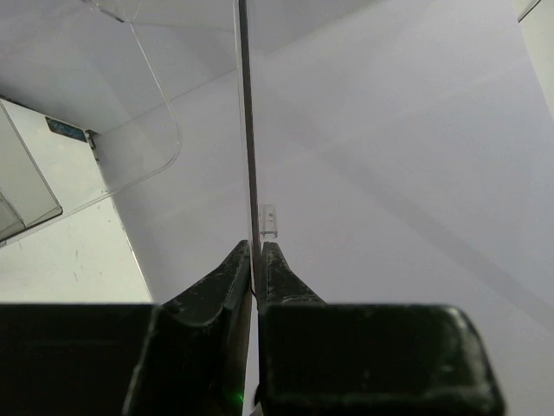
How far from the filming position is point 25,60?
1.717ft

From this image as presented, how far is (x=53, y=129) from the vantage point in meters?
0.676

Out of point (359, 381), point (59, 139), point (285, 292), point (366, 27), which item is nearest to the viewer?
point (359, 381)

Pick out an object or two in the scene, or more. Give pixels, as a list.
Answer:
- thin clear panel (248,156)

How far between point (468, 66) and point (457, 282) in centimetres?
46.1

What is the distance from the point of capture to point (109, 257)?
0.676 m

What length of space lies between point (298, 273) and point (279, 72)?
462 mm

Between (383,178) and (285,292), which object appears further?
(383,178)

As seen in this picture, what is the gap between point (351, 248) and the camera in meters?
0.758

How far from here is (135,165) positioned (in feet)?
2.738

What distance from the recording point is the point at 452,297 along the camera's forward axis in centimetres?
72.5

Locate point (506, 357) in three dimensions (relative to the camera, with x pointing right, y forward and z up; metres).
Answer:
(0.499, 0.710, -0.308)

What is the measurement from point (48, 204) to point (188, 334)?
2.131 feet

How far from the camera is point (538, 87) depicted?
695 mm

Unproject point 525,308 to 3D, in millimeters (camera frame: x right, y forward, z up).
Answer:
(533, 704, -202)

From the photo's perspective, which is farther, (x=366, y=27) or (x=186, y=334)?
(x=366, y=27)

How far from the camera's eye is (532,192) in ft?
2.294

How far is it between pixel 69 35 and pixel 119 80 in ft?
0.504
